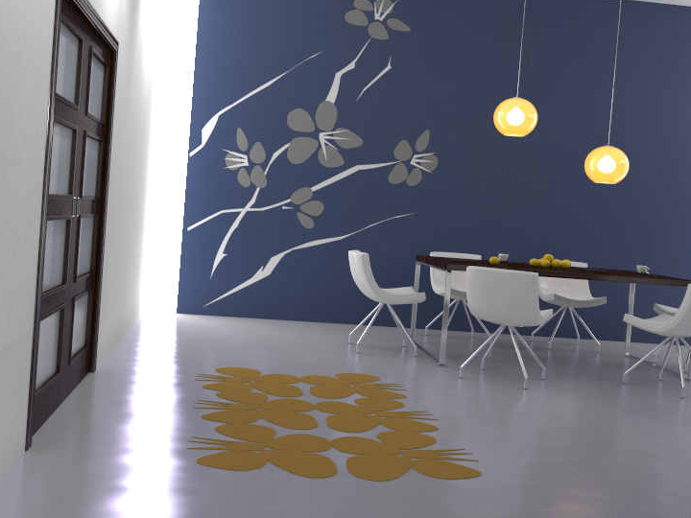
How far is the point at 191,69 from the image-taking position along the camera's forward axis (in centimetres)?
846

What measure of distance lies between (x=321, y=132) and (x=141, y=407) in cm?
445

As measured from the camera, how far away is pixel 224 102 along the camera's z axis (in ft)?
27.0

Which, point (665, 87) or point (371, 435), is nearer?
point (371, 435)

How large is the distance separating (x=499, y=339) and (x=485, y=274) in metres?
2.57

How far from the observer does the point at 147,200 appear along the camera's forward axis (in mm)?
7679

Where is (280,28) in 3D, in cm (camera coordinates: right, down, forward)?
(-63, -226, 826)

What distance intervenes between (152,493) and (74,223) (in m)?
1.73

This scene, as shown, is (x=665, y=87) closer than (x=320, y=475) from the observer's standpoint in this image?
No

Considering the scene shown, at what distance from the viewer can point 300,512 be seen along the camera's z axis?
314cm

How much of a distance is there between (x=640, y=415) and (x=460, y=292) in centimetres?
259

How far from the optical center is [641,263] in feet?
29.1

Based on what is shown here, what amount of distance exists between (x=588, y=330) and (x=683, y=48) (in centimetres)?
318

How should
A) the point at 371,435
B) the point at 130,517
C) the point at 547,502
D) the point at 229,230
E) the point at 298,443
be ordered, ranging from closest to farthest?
1. the point at 130,517
2. the point at 547,502
3. the point at 298,443
4. the point at 371,435
5. the point at 229,230

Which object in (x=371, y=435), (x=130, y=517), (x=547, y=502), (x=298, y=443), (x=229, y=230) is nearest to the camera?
(x=130, y=517)

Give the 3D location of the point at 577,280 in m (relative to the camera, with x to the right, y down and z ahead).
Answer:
(2.25, 0.21, 8.33)

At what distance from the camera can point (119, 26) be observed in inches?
207

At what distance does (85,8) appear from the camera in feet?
13.5

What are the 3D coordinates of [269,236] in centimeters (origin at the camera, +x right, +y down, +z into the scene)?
(-75, -22, 837)

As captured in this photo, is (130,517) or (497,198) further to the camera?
(497,198)

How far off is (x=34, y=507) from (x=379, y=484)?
1356mm

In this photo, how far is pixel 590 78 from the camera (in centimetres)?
868

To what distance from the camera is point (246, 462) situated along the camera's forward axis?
3678 mm
